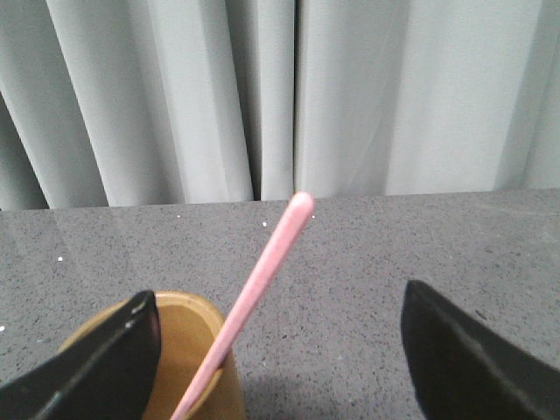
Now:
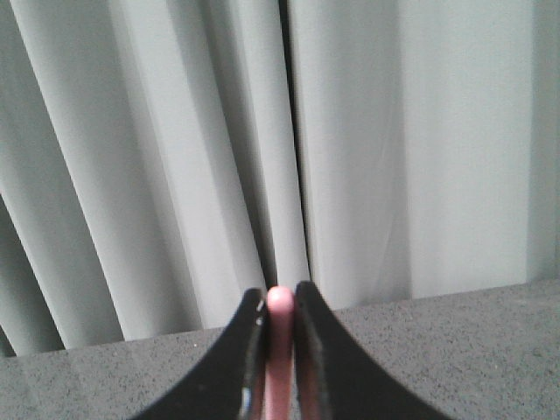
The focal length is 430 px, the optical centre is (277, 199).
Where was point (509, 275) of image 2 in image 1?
[479, 181]
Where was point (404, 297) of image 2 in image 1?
[379, 192]
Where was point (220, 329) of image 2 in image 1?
[203, 205]
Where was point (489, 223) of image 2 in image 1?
[471, 131]
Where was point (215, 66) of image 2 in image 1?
out of view
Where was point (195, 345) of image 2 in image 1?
[178, 216]
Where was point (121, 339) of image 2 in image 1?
[105, 205]
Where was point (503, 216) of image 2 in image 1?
[486, 125]
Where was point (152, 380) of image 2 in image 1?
[137, 242]
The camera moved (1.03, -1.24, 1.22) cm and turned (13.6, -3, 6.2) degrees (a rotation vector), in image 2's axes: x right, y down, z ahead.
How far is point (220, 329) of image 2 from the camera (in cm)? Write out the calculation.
In image 1: (203, 205)
Lens distortion: small
Corrected for the turn = (203, 205) rotated by (-13.6, 3, -6.2) degrees = (231, 316)
Disparity in y = 316 - 329 = -13 px
Pixels from centre = 316 - 199 = 117 px
Depth = (focal length × move down - pixels from centre × move ahead) / disparity = (430 × (-1.24) - 117 × 1.22) / (-13) = (-533.2 - 142.74) / (-13) = -675.94 / (-13) = 52.0 cm
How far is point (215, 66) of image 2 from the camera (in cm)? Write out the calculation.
In image 1: out of view, so can't triangulate
Depth by eye ≈ 45.2 cm
